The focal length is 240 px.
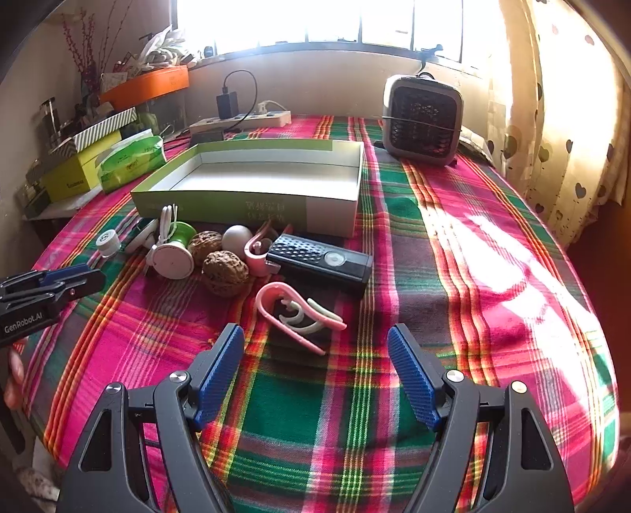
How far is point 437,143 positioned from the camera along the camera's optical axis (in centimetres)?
28.5

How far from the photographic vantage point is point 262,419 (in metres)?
0.102

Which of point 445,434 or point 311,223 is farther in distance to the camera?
point 311,223

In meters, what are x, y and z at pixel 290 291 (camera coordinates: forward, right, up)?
(0.131, -0.013, -0.014)

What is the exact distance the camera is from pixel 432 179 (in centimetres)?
28.3

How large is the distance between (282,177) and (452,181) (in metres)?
0.232

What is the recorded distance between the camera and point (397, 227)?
207 mm

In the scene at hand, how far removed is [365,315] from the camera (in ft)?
0.463

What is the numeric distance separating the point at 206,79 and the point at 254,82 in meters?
0.163

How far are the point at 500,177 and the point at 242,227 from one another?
44.4 cm

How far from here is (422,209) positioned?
0.228 meters

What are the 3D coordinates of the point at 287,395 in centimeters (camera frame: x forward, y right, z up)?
(11.1, -1.3, -6.7)

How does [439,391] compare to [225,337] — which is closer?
[439,391]

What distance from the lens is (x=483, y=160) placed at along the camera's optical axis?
38.1 centimetres

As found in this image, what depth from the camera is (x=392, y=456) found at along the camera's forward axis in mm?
85

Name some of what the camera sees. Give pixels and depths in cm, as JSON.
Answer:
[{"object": "shallow green-and-white cardboard box", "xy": [256, 205], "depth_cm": 18.9}, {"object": "pink curved plastic clip", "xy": [294, 312], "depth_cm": 14.2}]

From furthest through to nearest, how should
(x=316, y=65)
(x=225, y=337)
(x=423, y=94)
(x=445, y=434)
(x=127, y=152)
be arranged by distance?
(x=316, y=65)
(x=127, y=152)
(x=423, y=94)
(x=225, y=337)
(x=445, y=434)

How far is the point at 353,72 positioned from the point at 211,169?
1.569 feet
